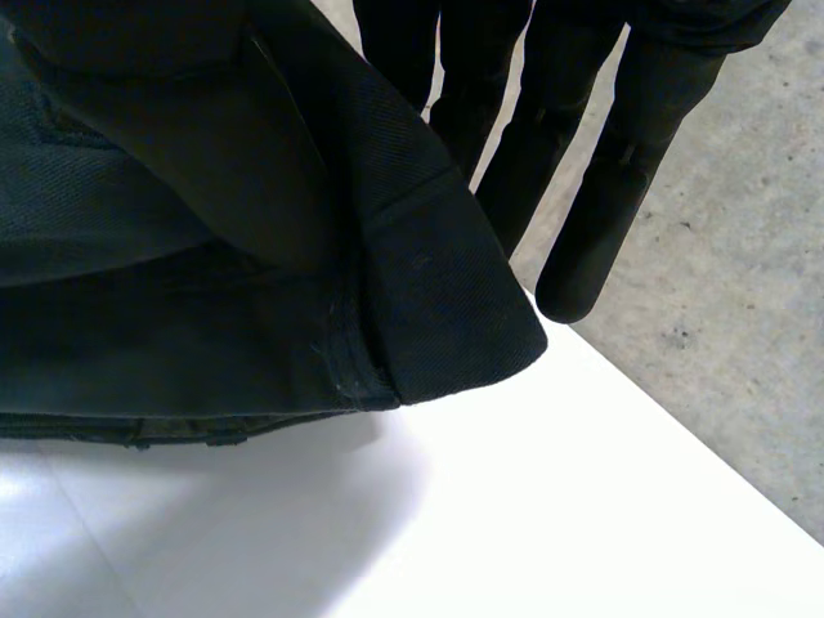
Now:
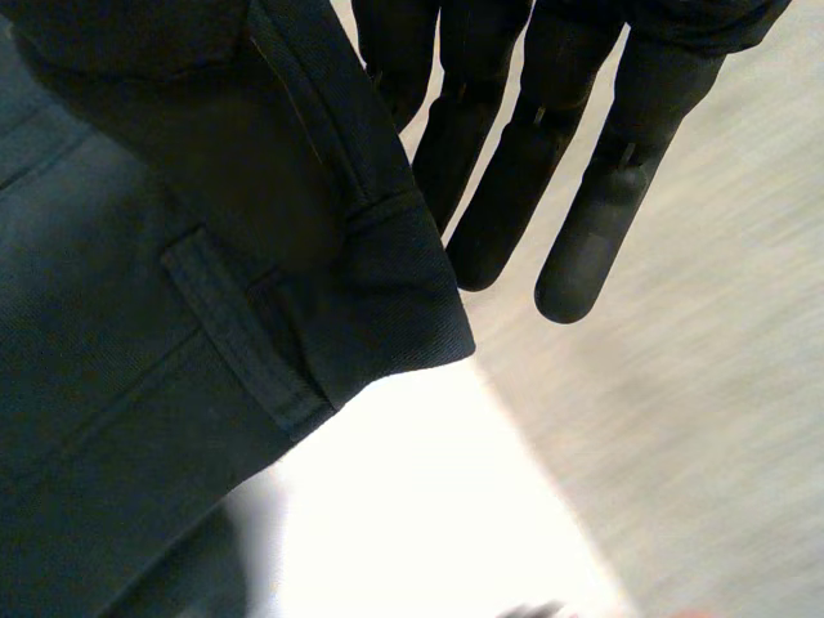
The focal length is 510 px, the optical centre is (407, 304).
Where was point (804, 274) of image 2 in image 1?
out of view
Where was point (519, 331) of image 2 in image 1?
[768, 340]
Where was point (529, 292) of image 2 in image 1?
[771, 295]
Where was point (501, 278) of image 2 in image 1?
[730, 287]
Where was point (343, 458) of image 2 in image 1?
[677, 533]
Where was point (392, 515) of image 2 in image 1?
[753, 591]
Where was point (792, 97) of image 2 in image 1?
out of view
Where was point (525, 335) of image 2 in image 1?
[778, 343]
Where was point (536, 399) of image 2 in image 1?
[812, 413]
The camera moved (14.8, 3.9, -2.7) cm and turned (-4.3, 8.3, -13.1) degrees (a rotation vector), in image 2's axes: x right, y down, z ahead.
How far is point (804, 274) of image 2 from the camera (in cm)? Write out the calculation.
Same point in image 1: out of view, so can't triangulate
Estimated depth ≈ 47.6 cm
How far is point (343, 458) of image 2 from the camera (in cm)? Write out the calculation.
Same point in image 1: (677, 533)
Lens distortion: small
With the camera's turn undone = (677, 533) rotated by (4.3, -8.3, 13.1) degrees = (534, 520)
Parallax in x = 534 - 343 = 191 px
Pixels from centre = 534 - 407 = 127 px
Depth = (focal length * move right - pixels from centre * move ahead) / parallax = (510 * 14.8 - 127 * (-2.7)) / 191 = (7548 - (-342.9)) / 191 = 7890.9 / 191 = 41.3 cm
